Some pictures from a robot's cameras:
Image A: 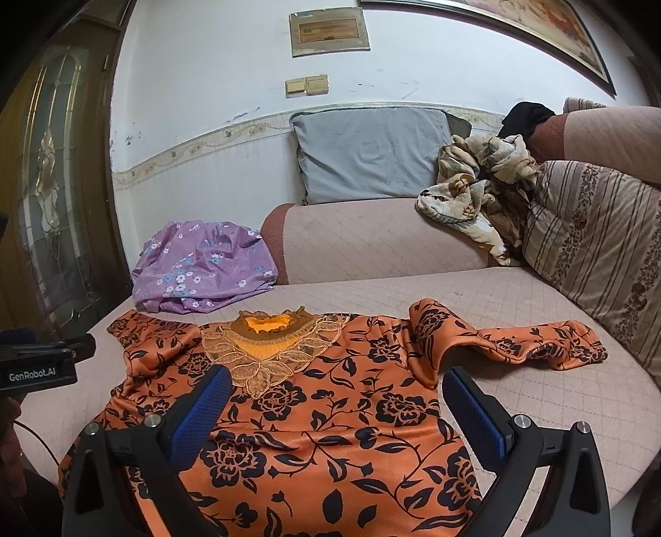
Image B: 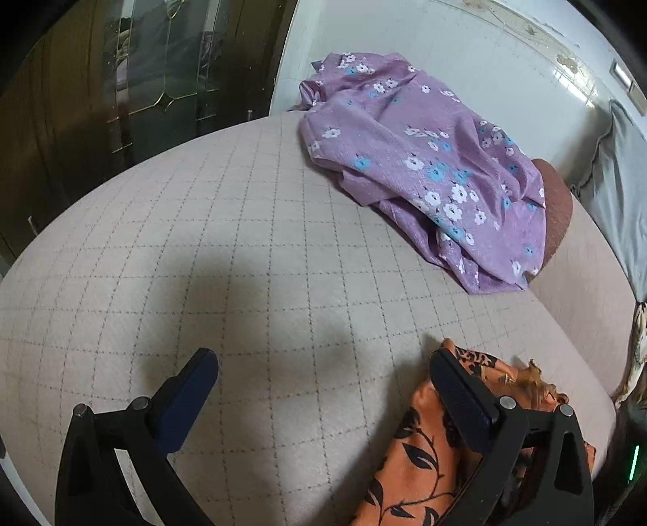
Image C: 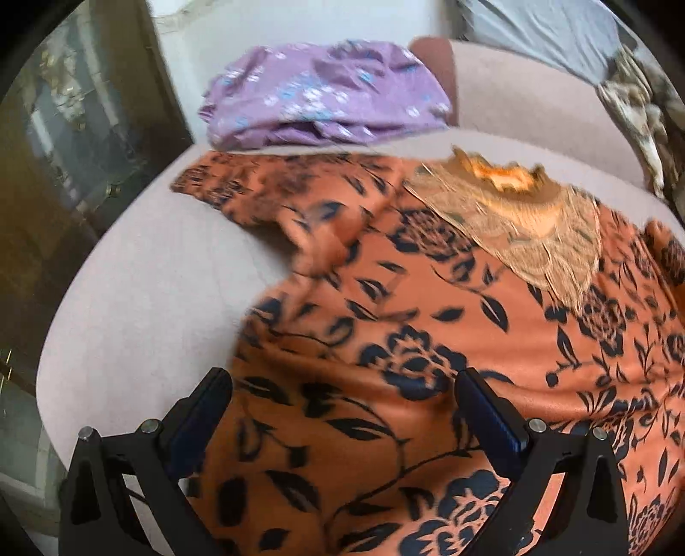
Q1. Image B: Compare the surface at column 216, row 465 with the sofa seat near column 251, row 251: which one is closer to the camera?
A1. The surface at column 216, row 465.

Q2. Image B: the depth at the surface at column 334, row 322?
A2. 8.5 inches.

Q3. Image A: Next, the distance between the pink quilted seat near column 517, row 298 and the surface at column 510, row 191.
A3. 15.5 inches.

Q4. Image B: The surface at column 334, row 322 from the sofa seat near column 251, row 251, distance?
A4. 4.2 inches.

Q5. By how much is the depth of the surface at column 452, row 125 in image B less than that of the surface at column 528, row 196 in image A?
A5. 9.9 inches.

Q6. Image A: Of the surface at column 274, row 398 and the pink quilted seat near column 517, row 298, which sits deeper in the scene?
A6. The pink quilted seat near column 517, row 298.

